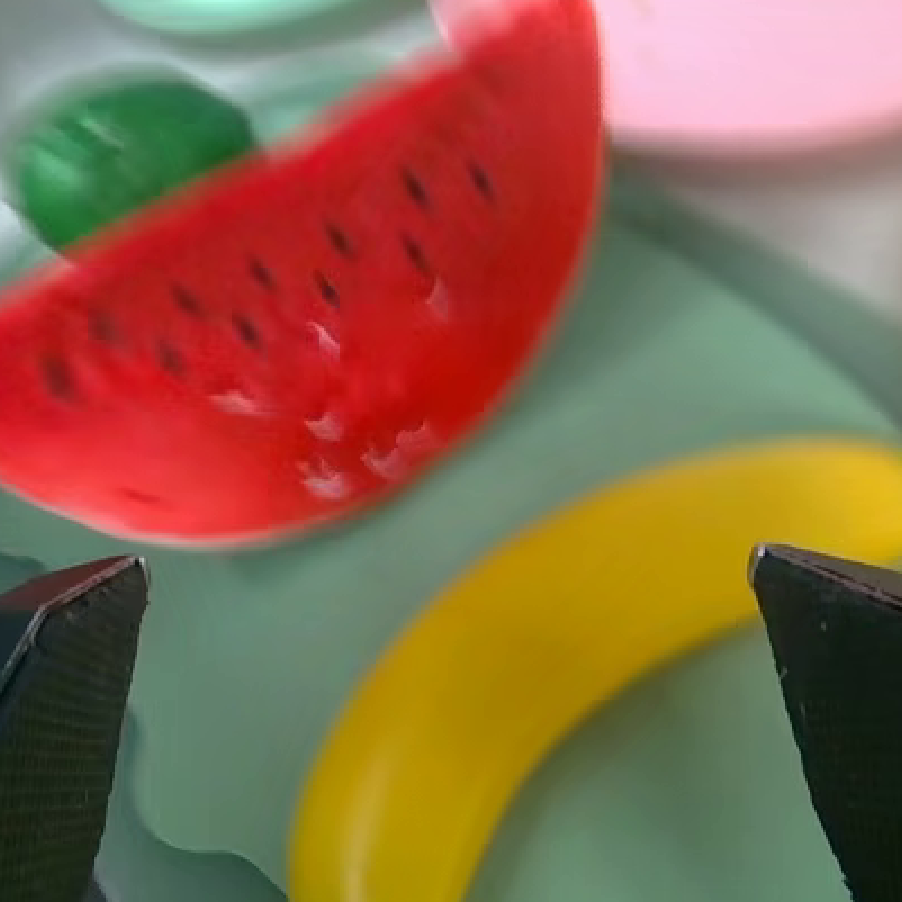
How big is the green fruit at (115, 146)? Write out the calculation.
Physical size ≈ 6.5 cm
Edge pixels: (16, 199), (215, 95)
Size in the image = √((215 - 16)² + (199 - 95)²) = 225 px
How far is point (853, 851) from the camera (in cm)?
8.0
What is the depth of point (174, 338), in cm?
16.9
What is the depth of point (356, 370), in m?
0.189
